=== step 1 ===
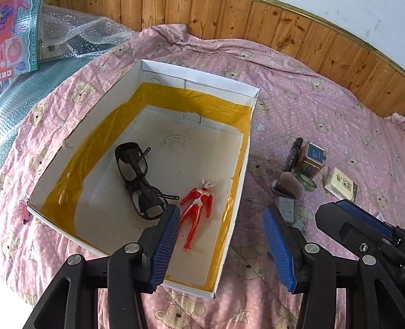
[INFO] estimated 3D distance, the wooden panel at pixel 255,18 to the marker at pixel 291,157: 43.8 cm
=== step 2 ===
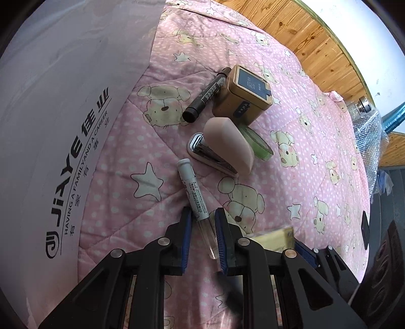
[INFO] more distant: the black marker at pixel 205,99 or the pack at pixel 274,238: The black marker
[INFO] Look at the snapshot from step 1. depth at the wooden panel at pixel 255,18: 48.1 cm
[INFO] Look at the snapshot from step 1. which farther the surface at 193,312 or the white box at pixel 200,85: The white box at pixel 200,85
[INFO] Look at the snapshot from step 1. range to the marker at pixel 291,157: 37.9 cm
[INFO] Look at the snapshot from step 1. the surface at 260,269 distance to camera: 26.5 cm
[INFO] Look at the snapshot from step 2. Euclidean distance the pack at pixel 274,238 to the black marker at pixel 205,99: 15.1 cm
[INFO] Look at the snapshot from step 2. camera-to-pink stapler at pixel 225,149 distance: 12.0 cm
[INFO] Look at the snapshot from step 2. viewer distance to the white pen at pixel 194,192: 11.7 cm
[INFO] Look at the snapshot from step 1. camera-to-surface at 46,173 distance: 19.2 cm
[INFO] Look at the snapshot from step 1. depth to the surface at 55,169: 20.6 cm
